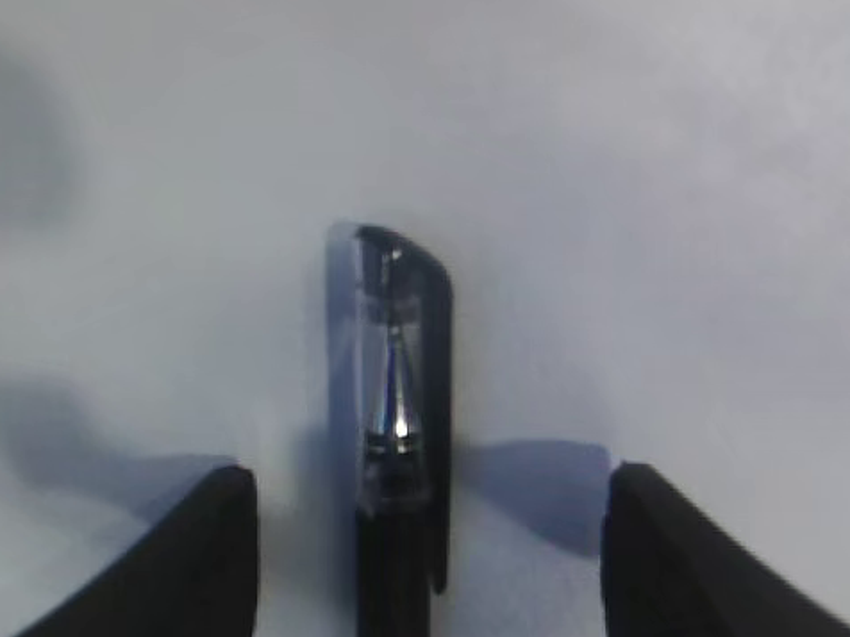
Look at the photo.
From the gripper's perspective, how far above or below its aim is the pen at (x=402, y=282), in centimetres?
Shift 3.7 cm up to line up.
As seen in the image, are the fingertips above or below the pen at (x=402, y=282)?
The fingertips appear below the pen at (x=402, y=282) in the image.
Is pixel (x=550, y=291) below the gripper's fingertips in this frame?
No.
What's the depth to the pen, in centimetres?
10.6 cm or so.
